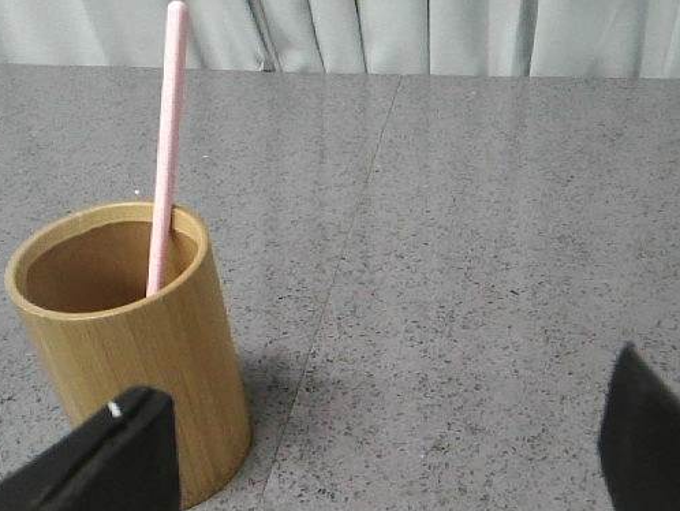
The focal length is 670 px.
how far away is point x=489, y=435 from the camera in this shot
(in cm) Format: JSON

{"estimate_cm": 35.5}

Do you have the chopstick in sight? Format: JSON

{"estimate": true}

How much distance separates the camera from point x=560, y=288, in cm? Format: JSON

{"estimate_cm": 44.3}

